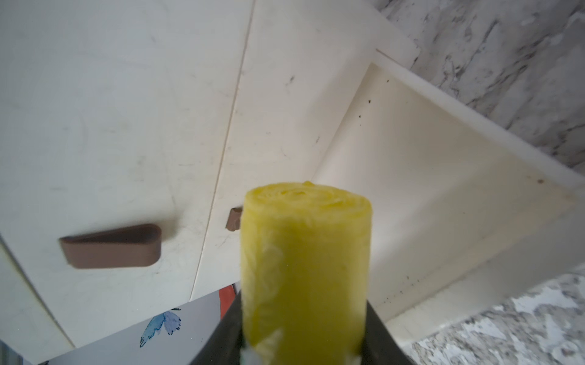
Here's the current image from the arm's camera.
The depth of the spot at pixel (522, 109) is 128 millimeters.
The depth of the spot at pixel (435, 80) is 163 millimeters.
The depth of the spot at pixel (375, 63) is 124 millimeters.
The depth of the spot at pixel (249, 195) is 69 millimeters.
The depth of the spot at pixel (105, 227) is 96 millimeters.
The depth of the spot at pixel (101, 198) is 88 millimeters.
